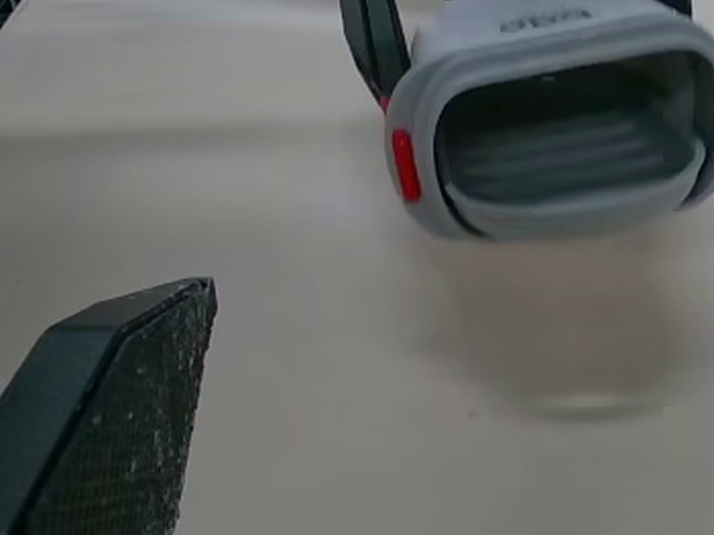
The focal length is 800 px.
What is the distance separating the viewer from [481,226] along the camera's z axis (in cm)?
16.7

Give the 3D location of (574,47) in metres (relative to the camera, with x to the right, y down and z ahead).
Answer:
(0.043, -0.044, 0.155)

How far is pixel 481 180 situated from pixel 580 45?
34mm

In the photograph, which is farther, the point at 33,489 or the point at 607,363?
the point at 607,363

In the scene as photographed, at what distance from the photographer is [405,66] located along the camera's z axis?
0.211 metres

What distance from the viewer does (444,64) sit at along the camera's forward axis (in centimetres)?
16.1

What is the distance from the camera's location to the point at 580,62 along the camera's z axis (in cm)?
15.5

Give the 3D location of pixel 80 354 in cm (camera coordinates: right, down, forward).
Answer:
(-2.5, 0.8, 7.3)

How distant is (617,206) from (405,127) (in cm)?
4.7

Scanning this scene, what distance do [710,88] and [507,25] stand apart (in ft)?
0.147

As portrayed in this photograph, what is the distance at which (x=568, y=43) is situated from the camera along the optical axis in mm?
155

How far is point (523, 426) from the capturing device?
0.179 m

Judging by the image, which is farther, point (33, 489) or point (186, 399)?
point (186, 399)

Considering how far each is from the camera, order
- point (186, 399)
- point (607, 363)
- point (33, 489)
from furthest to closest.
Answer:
point (607, 363) > point (186, 399) > point (33, 489)

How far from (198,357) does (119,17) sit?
0.975ft

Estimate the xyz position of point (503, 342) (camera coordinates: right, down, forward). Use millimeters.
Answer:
(37, 19, 200)

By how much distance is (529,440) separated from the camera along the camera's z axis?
0.176 meters

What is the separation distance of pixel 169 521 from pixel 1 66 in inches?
11.52

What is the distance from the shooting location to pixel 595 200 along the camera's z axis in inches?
6.47

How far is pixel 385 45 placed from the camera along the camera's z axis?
0.696 ft

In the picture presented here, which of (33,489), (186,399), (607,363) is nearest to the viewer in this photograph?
(33,489)

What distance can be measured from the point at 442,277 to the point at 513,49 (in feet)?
0.253
